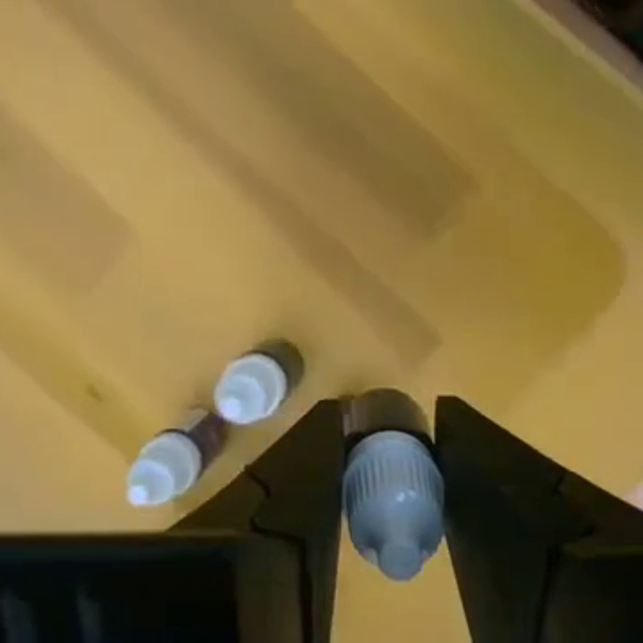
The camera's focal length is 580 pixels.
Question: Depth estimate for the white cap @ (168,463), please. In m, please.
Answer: Around 0.16m.

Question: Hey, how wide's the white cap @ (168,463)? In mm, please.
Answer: Best guess: 16mm.

